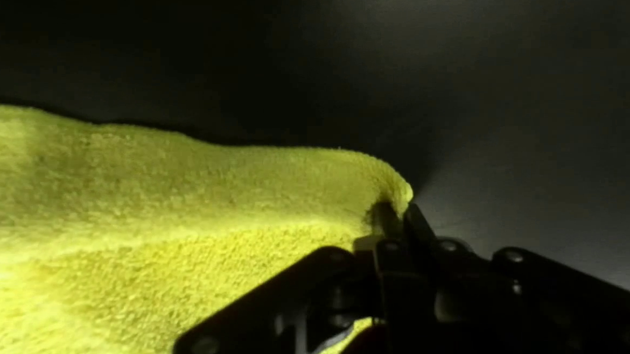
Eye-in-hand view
How far off is pixel (378, 0) from the yellow towel @ (168, 205)? In cm, please. Leave out the unit.
11.2
the depth at the yellow towel @ (168, 205)? In cm, please. Leave out the unit.
14.8
distance pixel (105, 135) and pixel (410, 233)
In cm, please. Leave out the unit.
12.0
